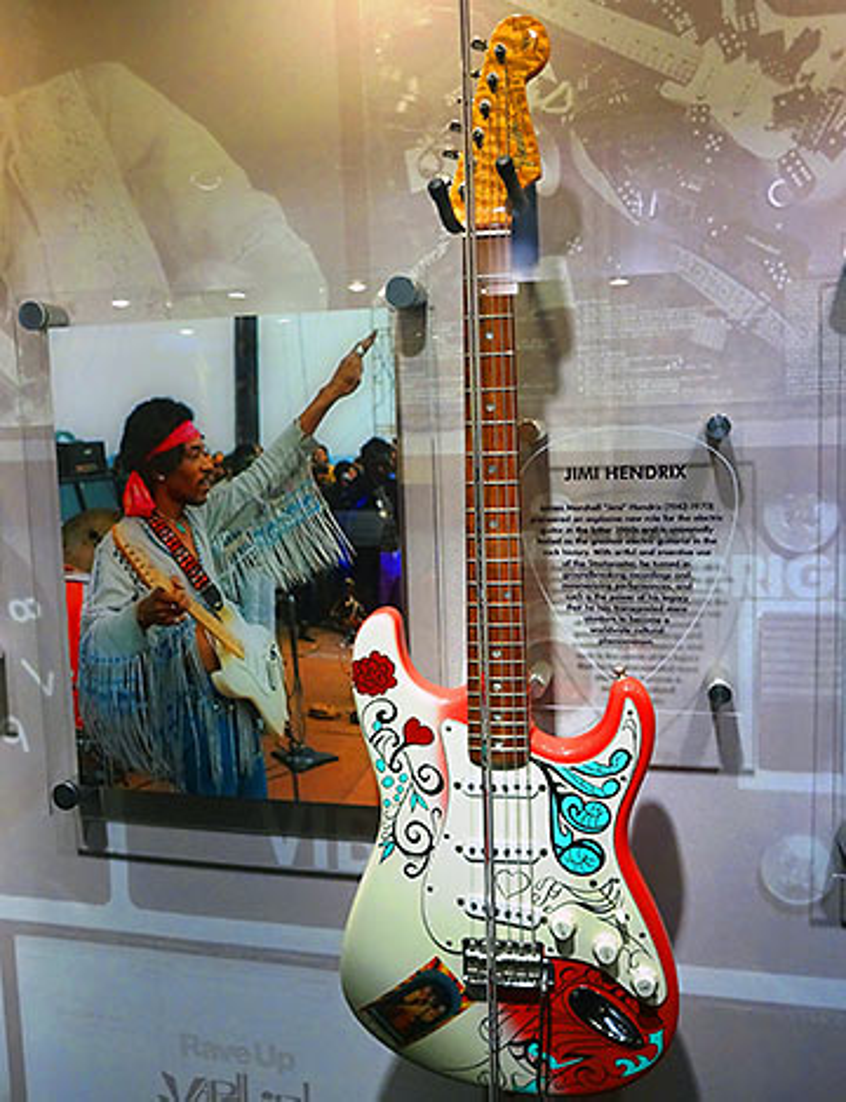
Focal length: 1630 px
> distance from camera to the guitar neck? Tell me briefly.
About 4.9 ft from the camera.
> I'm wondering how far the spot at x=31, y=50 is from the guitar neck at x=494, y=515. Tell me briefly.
Close to 2.3 ft.
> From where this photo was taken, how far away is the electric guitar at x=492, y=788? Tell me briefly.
It's about 4.9 ft away.
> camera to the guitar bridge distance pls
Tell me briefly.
Close to 4.8 ft.
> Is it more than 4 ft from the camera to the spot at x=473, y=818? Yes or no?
Yes
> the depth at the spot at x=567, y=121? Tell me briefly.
About 5.0 ft.
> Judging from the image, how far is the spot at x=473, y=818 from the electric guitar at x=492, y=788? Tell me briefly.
approx 0.1 ft
